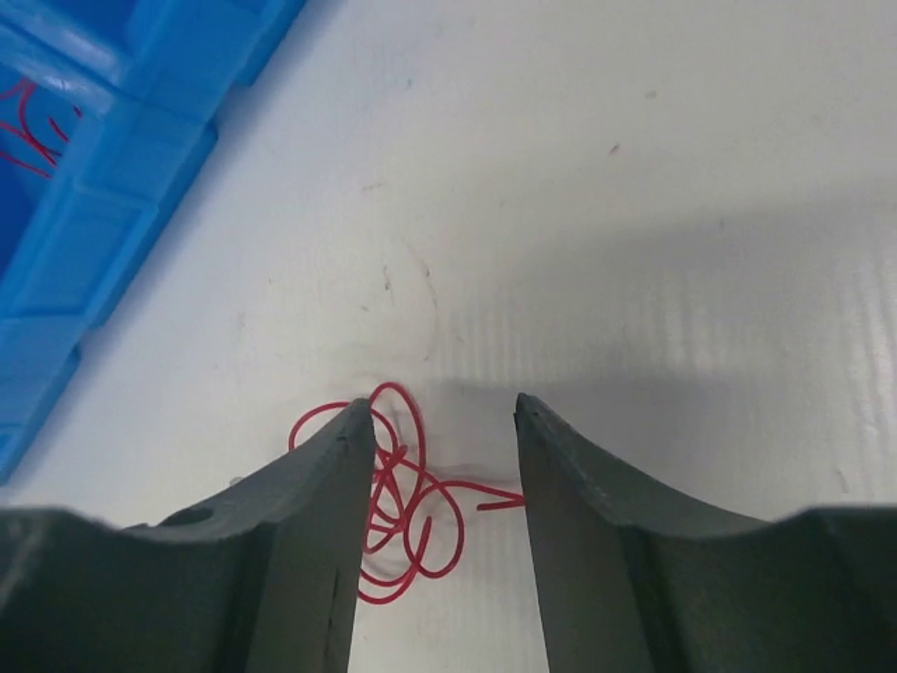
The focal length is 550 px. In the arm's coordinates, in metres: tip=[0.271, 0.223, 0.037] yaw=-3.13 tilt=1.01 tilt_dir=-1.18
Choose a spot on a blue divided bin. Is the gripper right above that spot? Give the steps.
Blue divided bin: at (114, 84)
Going straight down, the gripper lands at: (491, 400)
Error right in the picture: about -0.105 m
Error up in the picture: about 0.103 m
Picture right, in the arm's axes = (cos(yaw), sin(yaw)) = (cos(-3.13), sin(-3.13)) = (-1.000, -0.012)
Picture up, in the arm's axes = (-sin(yaw), cos(yaw)) = (0.012, -1.000)
Move = error right * picture right + error up * picture up = -0.105 * (-1.000, -0.012) + 0.103 * (0.012, -1.000) = (0.106, -0.102) m
New position = tip + move = (0.271, 0.223) + (0.106, -0.102) = (0.377, 0.121) m
Length of the move = sqrt(0.106^2 + (-0.102)^2) = 0.147 m
Lined up (within 0.02 m)? 0.147 >= 0.02, so no
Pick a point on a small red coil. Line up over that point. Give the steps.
Small red coil: at (384, 526)
Going straight down, the gripper lands at: (491, 400)
Error right in the picture: about -0.043 m
Error up in the picture: about -0.046 m
Picture right, in the arm's axes = (cos(yaw), sin(yaw)) = (cos(-3.13), sin(-3.13)) = (-1.000, -0.012)
Picture up, in the arm's axes = (-sin(yaw), cos(yaw)) = (0.012, -1.000)
Move = error right * picture right + error up * picture up = -0.043 * (-1.000, -0.012) + (-0.046) * (0.012, -1.000) = (0.042, 0.047) m
New position = tip + move = (0.271, 0.223) + (0.042, 0.047) = (0.313, 0.270) m
Length of the move = sqrt(0.042^2 + 0.047^2) = 0.063 m
Lined up to begin with (within 0.02 m)? 0.063 >= 0.02, so no
